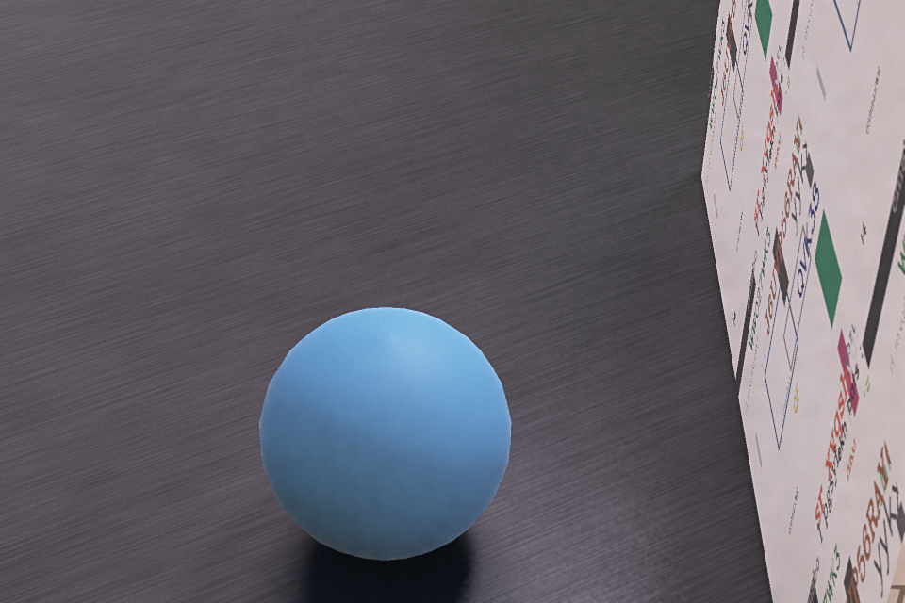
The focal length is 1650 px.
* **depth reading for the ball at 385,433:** 404 mm
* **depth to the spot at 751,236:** 481 mm
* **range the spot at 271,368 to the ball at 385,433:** 112 mm
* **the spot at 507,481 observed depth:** 471 mm
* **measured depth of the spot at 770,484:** 442 mm
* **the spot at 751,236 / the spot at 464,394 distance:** 116 mm
